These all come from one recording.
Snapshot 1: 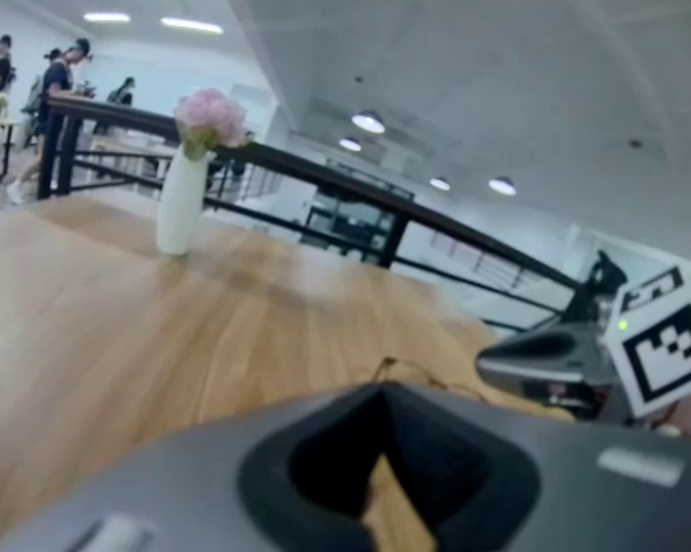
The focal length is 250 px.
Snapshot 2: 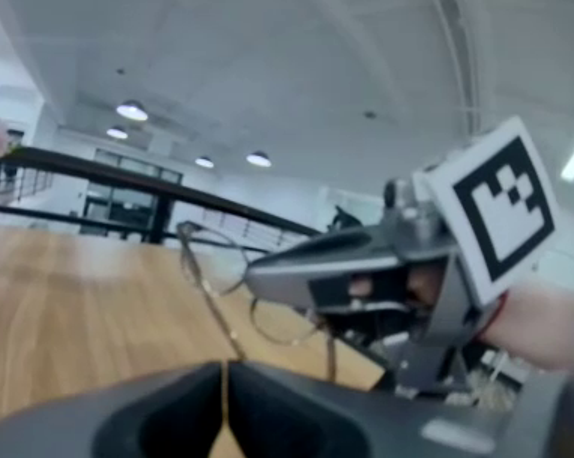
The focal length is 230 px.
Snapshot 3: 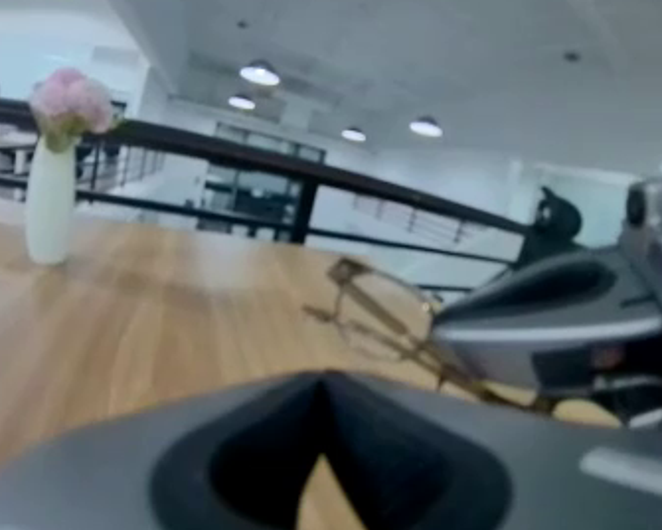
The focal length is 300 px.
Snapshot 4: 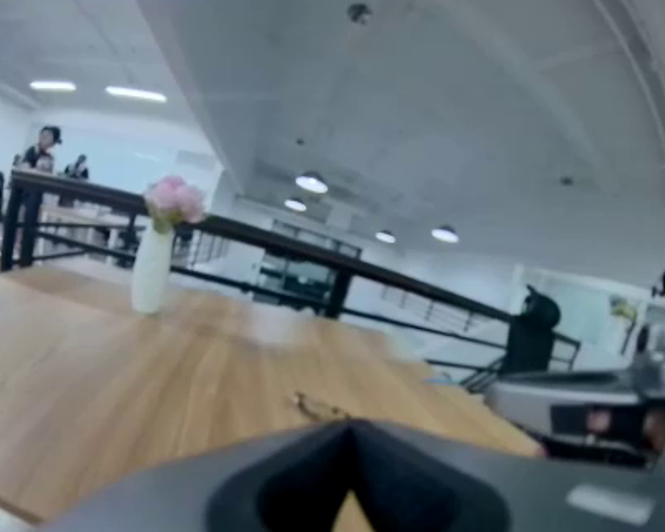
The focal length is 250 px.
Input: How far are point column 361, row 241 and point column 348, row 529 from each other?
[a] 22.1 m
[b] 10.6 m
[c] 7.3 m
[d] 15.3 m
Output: [c] 7.3 m
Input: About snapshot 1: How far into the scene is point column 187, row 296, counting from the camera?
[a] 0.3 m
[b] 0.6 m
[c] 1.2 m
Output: [a] 0.3 m
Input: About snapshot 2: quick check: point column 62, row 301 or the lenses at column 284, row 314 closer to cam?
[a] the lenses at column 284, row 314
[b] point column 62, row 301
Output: [b] point column 62, row 301
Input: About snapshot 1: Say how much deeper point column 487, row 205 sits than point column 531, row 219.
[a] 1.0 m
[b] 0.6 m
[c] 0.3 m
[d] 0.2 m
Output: [a] 1.0 m
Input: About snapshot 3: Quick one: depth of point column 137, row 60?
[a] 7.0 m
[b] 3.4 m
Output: [b] 3.4 m
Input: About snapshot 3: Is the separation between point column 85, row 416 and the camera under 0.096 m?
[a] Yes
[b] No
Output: [b] No
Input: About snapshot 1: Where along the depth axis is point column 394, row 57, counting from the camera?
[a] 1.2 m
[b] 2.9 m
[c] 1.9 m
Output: [b] 2.9 m
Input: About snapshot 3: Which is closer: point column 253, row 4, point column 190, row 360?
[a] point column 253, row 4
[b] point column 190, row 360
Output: [b] point column 190, row 360
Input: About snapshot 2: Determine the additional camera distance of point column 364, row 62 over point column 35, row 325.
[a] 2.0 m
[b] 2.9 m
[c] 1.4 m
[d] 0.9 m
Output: [b] 2.9 m
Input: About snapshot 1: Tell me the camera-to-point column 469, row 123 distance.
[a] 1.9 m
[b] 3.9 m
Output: [b] 3.9 m
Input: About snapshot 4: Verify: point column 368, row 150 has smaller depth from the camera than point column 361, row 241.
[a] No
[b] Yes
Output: [b] Yes
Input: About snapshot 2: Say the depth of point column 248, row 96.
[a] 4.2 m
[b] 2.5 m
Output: [a] 4.2 m
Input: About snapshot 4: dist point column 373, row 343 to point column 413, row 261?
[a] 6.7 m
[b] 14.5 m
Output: [a] 6.7 m
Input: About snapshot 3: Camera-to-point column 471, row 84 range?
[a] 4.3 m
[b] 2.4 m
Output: [a] 4.3 m
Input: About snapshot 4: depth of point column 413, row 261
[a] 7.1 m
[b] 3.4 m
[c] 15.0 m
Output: [a] 7.1 m
